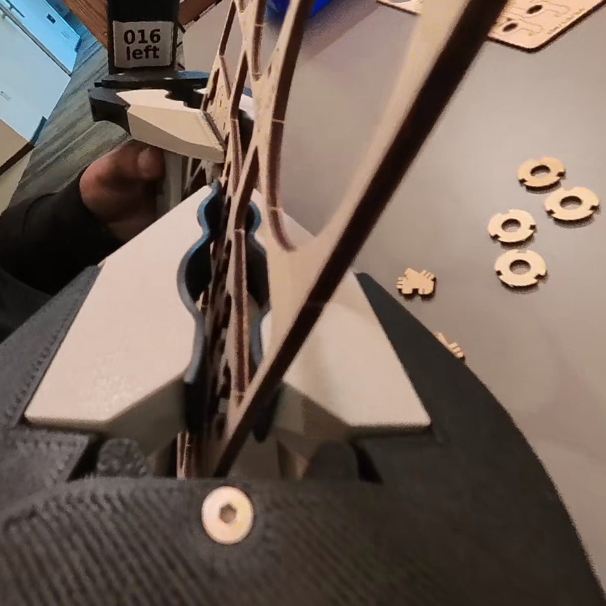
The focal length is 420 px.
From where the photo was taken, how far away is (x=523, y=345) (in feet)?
0.594

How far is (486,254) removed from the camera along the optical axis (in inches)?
7.99

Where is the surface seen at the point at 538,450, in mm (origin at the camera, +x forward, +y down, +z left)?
(167, 45, -75)

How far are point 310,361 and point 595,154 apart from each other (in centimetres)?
19.2

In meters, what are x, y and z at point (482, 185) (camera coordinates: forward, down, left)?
(0.219, -0.061, -0.086)

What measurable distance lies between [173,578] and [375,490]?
2.6cm

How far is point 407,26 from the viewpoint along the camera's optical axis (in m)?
0.308

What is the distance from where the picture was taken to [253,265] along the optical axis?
10.2 centimetres

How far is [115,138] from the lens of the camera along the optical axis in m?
2.475

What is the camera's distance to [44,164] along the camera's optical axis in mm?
3014

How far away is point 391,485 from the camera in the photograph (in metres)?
0.065

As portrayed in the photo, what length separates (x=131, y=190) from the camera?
0.249m

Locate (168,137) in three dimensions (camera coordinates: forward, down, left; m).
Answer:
(0.161, -0.071, 0.057)

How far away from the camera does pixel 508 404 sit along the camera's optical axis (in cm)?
17.6

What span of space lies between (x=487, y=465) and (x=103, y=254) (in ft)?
0.970
